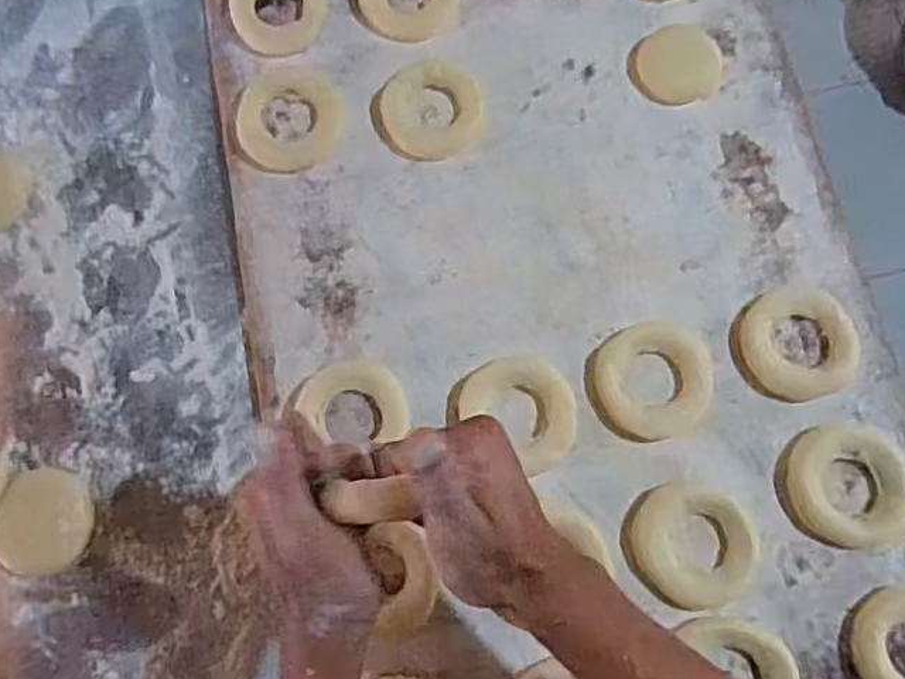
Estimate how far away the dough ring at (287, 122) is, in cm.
57.0
